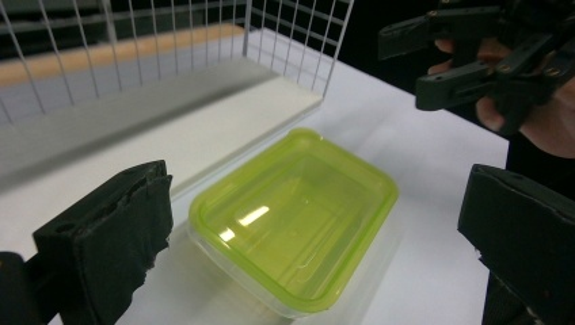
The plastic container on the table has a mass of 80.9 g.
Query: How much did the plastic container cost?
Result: Can't tell from the photo.
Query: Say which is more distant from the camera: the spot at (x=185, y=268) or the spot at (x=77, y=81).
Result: the spot at (x=77, y=81)
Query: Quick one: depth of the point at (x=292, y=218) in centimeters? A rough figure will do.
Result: 26 cm
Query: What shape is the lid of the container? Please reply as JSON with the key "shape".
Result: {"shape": "rectangle with rounded corners"}
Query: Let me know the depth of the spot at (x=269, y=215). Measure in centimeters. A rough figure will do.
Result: 26 cm
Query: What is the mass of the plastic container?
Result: 80.9 g
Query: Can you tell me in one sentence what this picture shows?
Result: A plastic container with a translucent yellow-green lid sits on a white surface beside a white wire grid, with black gripper fingers at the edges and another black gripper and part of a hand at the upper right.
